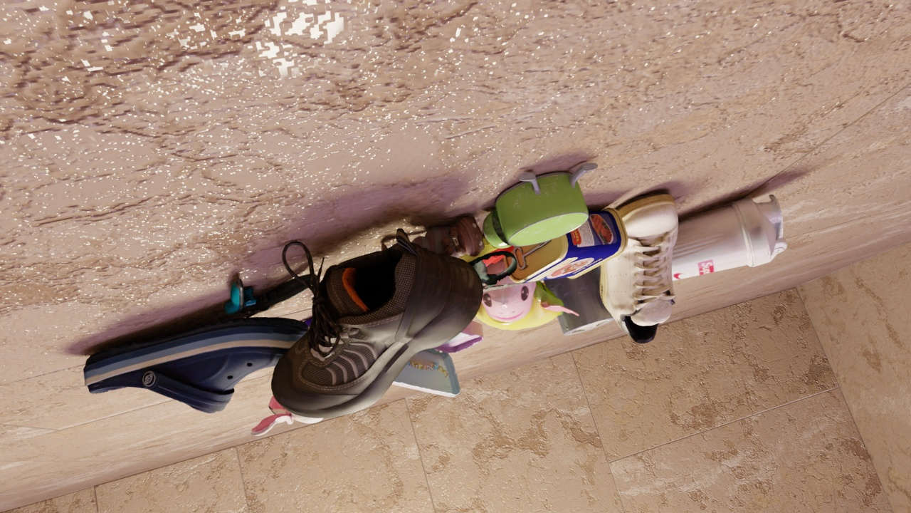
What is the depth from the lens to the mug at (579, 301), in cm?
97.8
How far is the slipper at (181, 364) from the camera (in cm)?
71.3
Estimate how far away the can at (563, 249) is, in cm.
75.1
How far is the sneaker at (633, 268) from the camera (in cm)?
81.6
